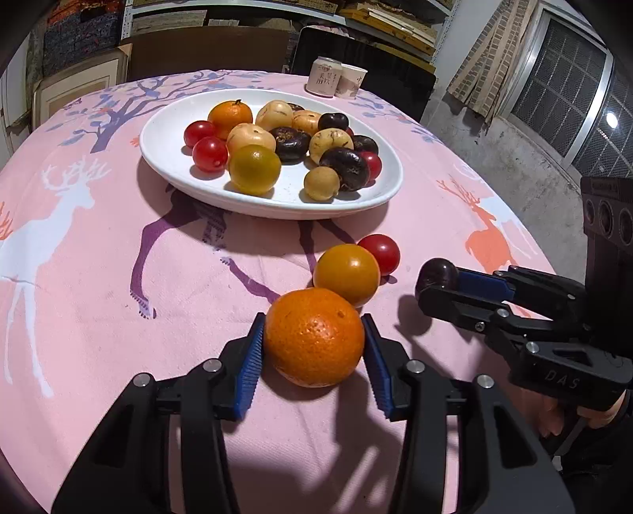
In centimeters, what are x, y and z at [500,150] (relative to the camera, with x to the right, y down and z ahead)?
(113.0, -66.7, 102.7)

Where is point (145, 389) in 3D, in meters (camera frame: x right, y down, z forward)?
(-0.055, 0.042, 0.057)

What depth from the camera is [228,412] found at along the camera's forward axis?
61mm

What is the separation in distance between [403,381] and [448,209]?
257 millimetres

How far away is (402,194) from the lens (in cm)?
25.0

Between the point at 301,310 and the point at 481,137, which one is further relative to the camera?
the point at 481,137

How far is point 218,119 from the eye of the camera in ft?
0.619

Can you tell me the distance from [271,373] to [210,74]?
59.6 centimetres

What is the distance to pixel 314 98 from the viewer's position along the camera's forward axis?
0.424 m

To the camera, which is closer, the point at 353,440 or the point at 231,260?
the point at 353,440

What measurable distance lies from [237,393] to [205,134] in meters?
0.201

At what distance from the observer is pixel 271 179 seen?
0.160 metres

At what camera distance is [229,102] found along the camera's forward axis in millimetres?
190

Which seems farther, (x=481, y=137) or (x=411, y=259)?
(x=481, y=137)

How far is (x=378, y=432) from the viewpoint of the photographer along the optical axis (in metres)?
0.101

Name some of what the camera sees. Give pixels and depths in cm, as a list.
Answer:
- yellow tomato (347, 280): 12.1 cm
- orange (315, 336): 8.9 cm
- full white plate (166, 154): 16.8 cm

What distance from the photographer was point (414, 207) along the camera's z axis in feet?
0.790

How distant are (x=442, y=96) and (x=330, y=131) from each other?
1741 millimetres
